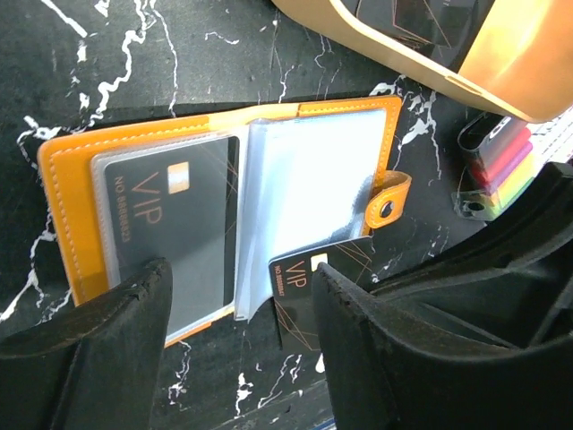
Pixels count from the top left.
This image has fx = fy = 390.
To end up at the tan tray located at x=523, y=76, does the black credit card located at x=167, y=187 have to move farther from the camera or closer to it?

farther

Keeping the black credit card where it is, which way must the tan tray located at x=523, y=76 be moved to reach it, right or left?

left

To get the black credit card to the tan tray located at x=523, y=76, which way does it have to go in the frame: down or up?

up

